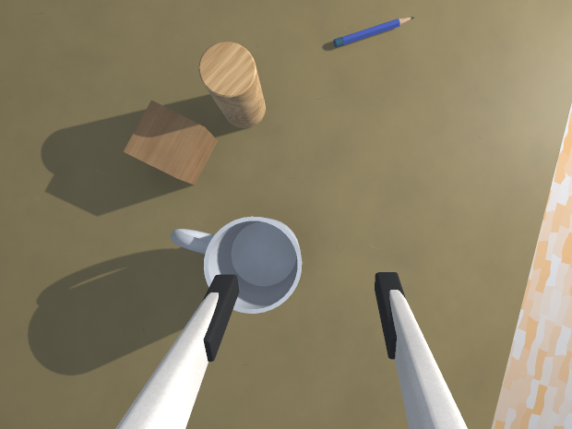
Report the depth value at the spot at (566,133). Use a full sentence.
The distance from the camera to the spot at (566,133) comes out to 1123 millimetres.

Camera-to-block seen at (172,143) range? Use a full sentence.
The range from the camera to the block seen at (172,143) is 297 millimetres.

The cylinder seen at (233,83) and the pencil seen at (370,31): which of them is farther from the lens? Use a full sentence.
Between the cylinder seen at (233,83) and the pencil seen at (370,31), the more distant from the lens is the pencil.

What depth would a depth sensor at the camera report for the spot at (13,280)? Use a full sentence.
The spot at (13,280) lies at roughly 346 millimetres from the camera.

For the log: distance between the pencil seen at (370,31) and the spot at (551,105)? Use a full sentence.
The 3D distance between the pencil seen at (370,31) and the spot at (551,105) comes to 202 millimetres.

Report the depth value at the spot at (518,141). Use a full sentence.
The camera is separated from the spot at (518,141) by 335 millimetres.

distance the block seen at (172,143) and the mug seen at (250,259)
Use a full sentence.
The straight-line distance between the block seen at (172,143) and the mug seen at (250,259) is 121 millimetres.

